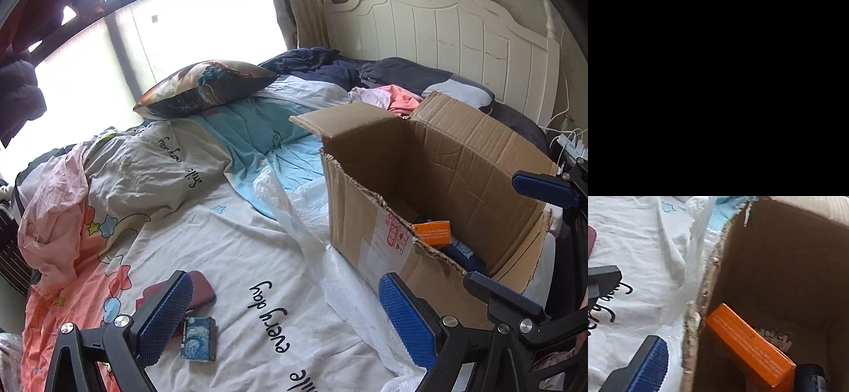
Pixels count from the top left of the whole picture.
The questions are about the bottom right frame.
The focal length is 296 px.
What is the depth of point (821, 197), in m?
0.320
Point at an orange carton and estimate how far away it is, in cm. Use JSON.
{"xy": [750, 351], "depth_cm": 21.0}
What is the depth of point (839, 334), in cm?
34.9
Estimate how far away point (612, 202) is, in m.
0.475
